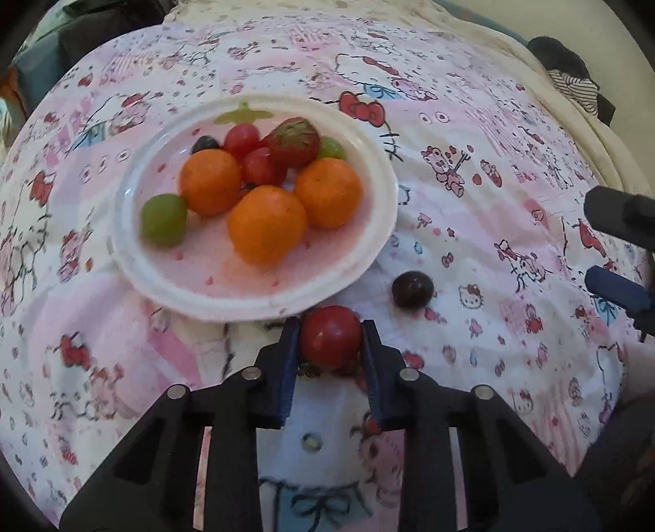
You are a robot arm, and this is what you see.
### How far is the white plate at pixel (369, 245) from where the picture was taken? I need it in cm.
Around 13.8cm.

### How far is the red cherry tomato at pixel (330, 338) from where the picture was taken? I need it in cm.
Around 10.5cm.

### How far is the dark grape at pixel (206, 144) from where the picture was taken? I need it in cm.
Around 15.4cm.

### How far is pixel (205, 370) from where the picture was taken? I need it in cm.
Around 11.2cm.

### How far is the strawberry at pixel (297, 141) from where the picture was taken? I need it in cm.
Around 13.8cm.

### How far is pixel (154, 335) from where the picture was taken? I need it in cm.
Around 10.8cm.

